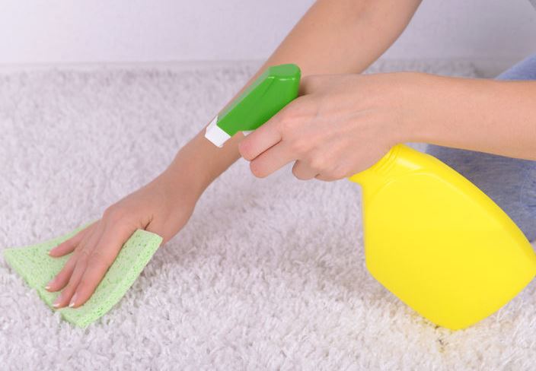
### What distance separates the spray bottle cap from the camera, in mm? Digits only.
993

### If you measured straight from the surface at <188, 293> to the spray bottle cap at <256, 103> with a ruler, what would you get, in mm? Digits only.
248

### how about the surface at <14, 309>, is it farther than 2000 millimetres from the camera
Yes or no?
no

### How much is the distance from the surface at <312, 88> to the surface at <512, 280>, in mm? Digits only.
262

